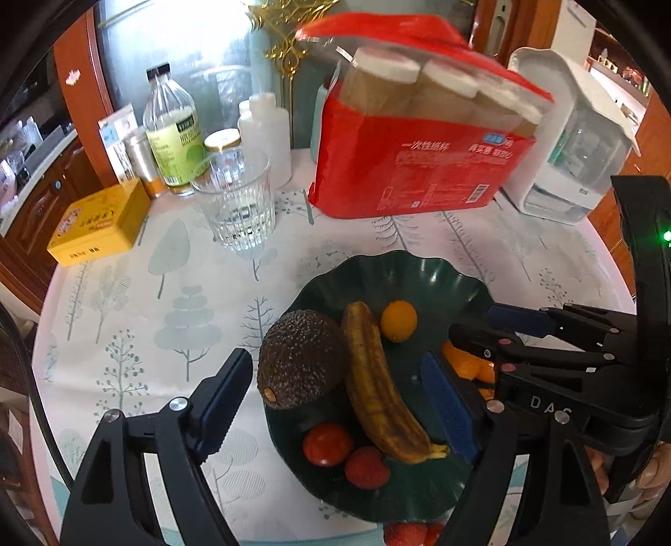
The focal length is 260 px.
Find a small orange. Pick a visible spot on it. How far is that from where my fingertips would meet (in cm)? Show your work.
Where the fingertips would meet: at (333, 352), depth: about 13.1 cm
Small orange: at (399, 320), depth: about 20.4 cm
Forward = object depth - fingertip depth = 20.4 - 13.1 = 7.3 cm
Right of the fingertips: about 5.3 cm
Down from the fingertips: about -0.6 cm
Distance = sqrt(forward^2 + right^2 + down^2) = sqrt(7.3^2 + 5.3^2 + (-0.6)^2) = 9.0 cm
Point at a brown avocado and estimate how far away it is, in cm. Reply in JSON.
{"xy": [300, 359], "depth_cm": 15.0}
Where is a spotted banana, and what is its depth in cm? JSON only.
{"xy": [378, 387], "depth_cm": 16.6}
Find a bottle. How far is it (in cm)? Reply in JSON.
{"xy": [174, 143], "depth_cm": 23.9}
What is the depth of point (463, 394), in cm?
7.8
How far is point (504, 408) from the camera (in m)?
0.067
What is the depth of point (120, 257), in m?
0.254
